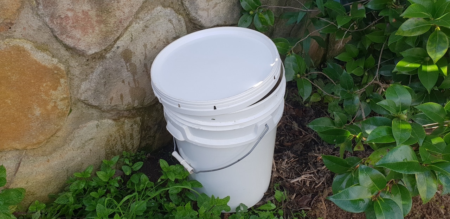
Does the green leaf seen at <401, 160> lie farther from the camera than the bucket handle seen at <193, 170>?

No

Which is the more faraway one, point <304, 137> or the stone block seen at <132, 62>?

point <304, 137>

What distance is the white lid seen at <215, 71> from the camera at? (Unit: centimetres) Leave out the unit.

92.1

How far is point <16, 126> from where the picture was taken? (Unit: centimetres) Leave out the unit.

93.8

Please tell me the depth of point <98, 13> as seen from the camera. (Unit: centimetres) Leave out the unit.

91.6

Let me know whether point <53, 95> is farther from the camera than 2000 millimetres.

No

